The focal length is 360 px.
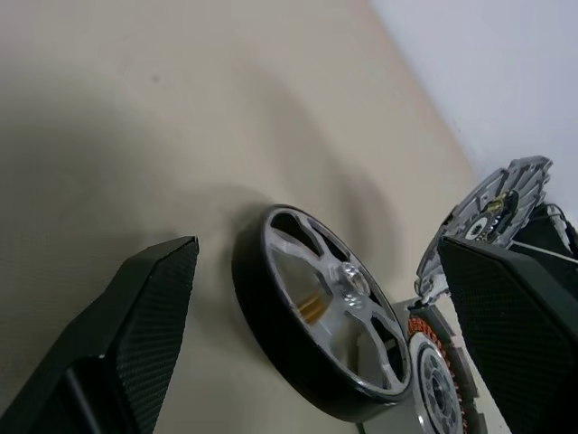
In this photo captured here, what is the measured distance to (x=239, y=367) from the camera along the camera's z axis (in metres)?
0.113

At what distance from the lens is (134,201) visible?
10.8 centimetres

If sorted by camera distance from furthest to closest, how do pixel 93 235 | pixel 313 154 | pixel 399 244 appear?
pixel 399 244 > pixel 313 154 > pixel 93 235

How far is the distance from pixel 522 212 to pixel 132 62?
21.5 centimetres

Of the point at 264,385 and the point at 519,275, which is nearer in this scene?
the point at 519,275

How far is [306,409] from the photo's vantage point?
0.129 meters

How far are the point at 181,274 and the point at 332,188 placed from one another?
143mm

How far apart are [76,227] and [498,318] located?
10.3 centimetres

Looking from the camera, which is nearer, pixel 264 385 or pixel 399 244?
pixel 264 385

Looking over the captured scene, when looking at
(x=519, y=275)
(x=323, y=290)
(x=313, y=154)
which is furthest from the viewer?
(x=313, y=154)

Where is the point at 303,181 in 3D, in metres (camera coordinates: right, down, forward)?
(0.008, -0.021, 0.193)

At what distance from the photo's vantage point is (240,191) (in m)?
0.149

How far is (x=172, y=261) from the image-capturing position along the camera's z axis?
8.3 cm

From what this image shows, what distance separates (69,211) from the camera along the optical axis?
92 millimetres

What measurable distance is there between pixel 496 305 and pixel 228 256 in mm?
87

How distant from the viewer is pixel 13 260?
79 millimetres

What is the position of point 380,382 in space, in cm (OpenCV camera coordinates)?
(3.0, 5.3, 11.5)

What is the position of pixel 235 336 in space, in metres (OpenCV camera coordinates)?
(-0.018, 0.039, 0.118)

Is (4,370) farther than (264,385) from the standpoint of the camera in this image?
No

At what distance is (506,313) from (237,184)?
108 mm

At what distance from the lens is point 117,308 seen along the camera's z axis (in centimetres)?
6.3

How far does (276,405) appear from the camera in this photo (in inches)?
4.67

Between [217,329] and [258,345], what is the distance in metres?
0.019
